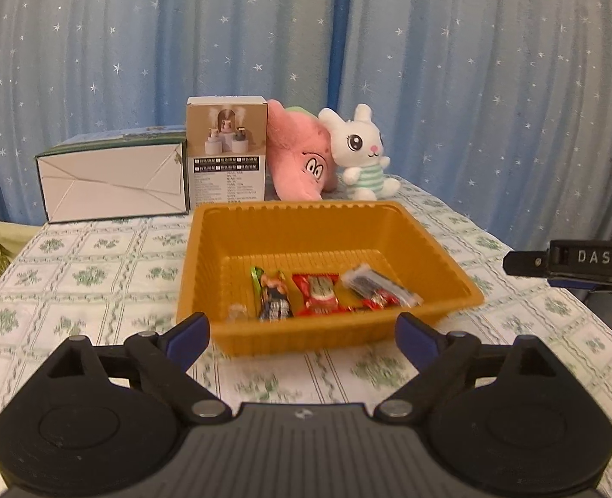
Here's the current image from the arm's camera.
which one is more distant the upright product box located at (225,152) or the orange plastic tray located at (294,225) The upright product box
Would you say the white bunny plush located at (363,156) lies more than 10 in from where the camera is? Yes
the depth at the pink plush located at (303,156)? 21.7 in
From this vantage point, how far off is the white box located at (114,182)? 17.6 in
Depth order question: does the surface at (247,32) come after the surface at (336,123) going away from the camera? Yes
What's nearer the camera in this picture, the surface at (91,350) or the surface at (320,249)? The surface at (91,350)
